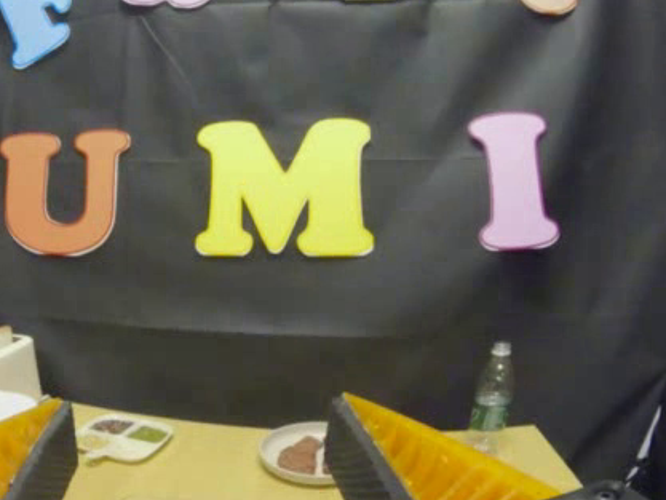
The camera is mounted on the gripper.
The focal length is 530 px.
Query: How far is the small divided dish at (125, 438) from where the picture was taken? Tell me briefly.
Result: Around 76.0 centimeters.
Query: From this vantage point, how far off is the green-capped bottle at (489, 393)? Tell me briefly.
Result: 74.5 centimeters.
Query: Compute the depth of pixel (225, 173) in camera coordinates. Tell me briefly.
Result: Around 99.8 centimeters.
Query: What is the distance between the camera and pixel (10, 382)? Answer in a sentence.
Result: Its depth is about 75.2 centimeters.
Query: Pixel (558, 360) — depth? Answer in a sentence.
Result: It's roughly 97.4 centimeters from the lens.
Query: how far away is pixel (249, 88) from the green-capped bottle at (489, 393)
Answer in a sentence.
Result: That's roughly 79.1 centimeters.
